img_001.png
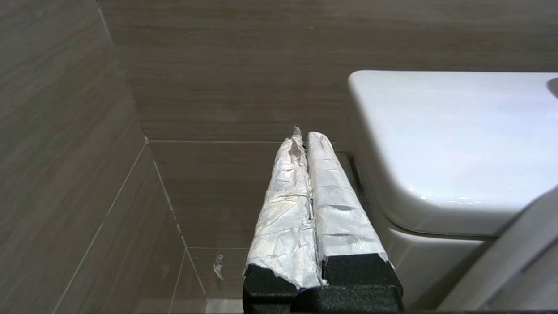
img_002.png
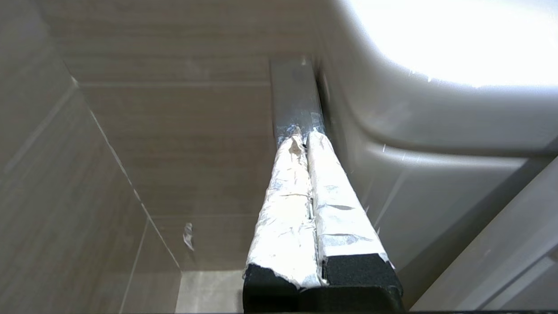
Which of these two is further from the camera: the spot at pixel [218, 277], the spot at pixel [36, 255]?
The spot at pixel [218, 277].
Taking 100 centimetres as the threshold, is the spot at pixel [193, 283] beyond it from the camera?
Nope.
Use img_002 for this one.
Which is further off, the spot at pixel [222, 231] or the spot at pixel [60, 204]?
The spot at pixel [222, 231].
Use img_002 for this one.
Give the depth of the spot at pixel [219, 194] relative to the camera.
55.6 centimetres.
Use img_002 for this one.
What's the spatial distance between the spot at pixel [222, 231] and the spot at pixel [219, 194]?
13.8 centimetres.
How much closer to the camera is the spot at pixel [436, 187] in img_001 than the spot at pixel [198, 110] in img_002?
24.2 centimetres.
